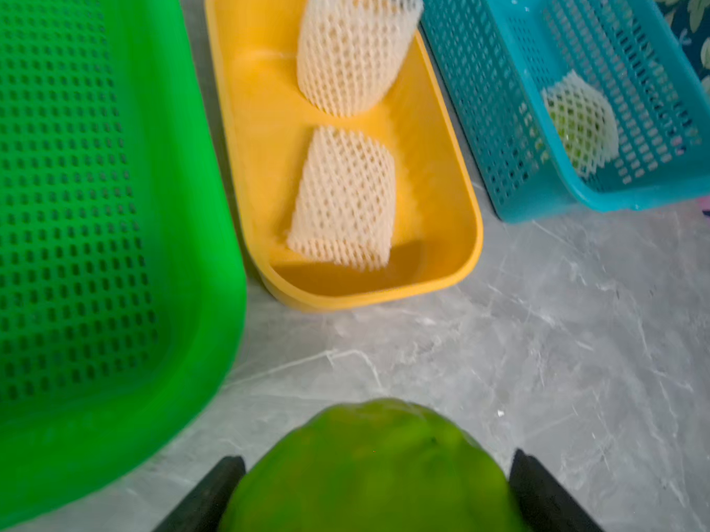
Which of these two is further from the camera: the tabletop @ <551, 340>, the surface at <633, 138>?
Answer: surface at <633, 138>
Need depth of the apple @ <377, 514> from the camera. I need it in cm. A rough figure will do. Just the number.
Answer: 6
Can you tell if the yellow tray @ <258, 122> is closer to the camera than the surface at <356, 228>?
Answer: no
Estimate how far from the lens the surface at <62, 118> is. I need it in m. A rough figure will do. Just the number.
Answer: 0.25
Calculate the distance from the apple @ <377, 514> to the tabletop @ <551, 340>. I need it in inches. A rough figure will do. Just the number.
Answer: 12
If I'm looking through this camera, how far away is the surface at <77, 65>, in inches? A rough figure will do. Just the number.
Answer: 11
